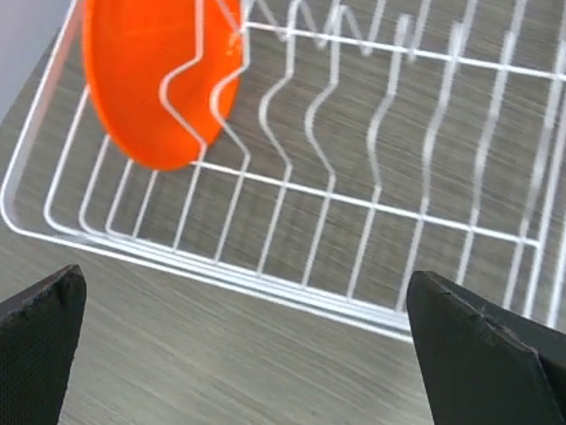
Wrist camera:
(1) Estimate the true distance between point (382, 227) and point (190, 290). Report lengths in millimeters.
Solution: about 137 millimeters
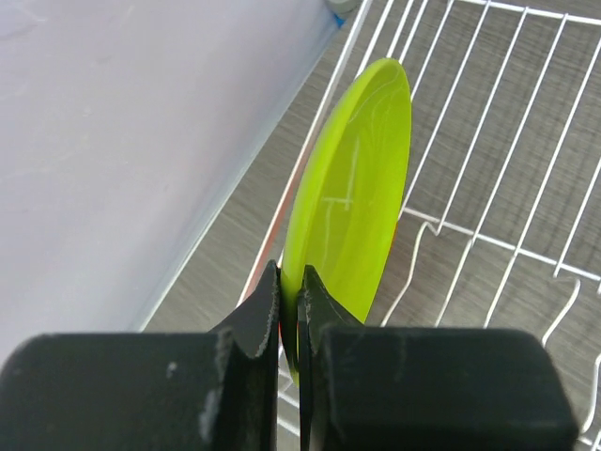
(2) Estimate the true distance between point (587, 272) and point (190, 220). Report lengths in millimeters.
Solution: about 349 millimeters
